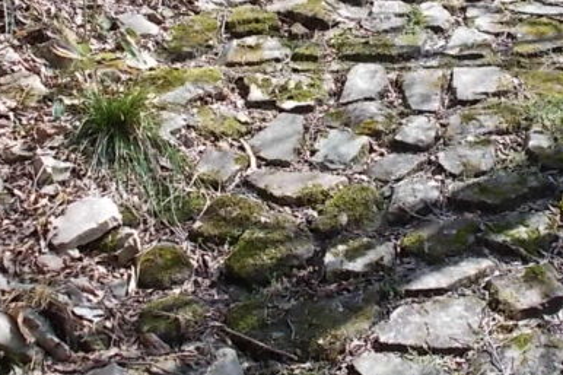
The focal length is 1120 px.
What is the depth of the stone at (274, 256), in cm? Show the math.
Endpoints: (222, 276), (311, 234)
Actual size ~ 23.9 cm
Size in the image = sqrt((311 - 222)**2 + (276 - 234)**2) = 98 px
Distance = focal length * actual size / size in the image = 1120 * 23.9 / 98 = 273.1 cm
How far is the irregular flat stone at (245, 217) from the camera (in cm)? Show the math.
Endpoints: (190, 236), (284, 211)
Actual size ~ 25.0 cm
Size in the image = sqrt((284 - 190)**2 + (236 - 211)**2) = 97 px
Distance = focal length * actual size / size in the image = 1120 * 25.0 / 97 = 288.7 cm
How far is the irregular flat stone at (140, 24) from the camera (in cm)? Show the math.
Endpoints: (119, 15), (159, 36)
Actual size ~ 16.6 cm
Size in the image = sqrt((159 - 119)**2 + (36 - 15)**2) = 45 px
Distance = focal length * actual size / size in the image = 1120 * 16.6 / 45 = 413.2 cm
